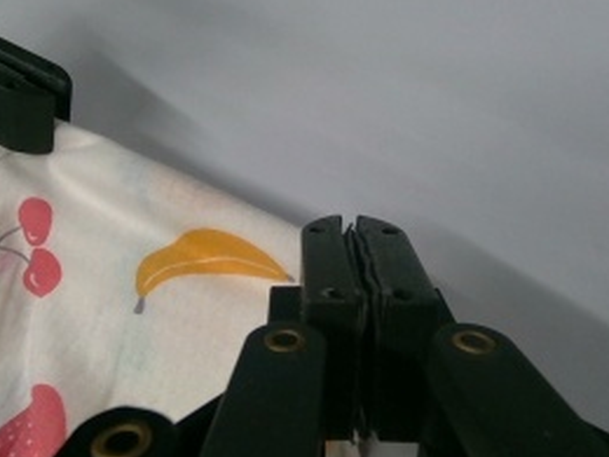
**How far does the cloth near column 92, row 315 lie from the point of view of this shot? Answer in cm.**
13.7 cm

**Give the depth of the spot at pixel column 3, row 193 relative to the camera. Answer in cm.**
16.7 cm

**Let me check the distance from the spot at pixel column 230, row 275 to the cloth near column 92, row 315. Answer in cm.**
4.3 cm

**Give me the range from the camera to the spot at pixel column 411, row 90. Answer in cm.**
15.8 cm

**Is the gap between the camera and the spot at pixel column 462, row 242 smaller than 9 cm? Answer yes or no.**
no

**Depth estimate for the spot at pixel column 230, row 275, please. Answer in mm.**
125 mm

